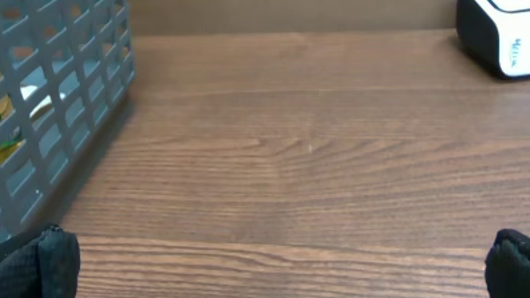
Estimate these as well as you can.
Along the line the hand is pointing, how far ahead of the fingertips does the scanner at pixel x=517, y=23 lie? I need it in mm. It's 355 mm.
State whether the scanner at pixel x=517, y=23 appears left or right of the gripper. Easy: right.
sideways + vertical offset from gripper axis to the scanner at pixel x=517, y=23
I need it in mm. Move 243 mm right and 56 mm down.
